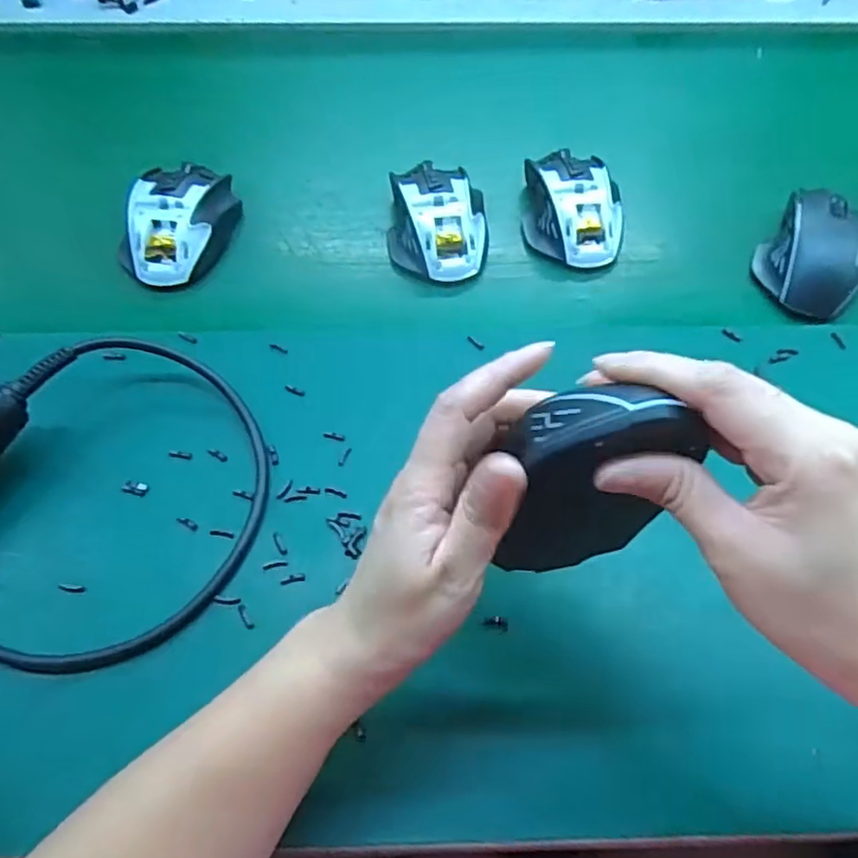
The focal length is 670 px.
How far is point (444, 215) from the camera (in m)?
0.48
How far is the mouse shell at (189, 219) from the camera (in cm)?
50.0
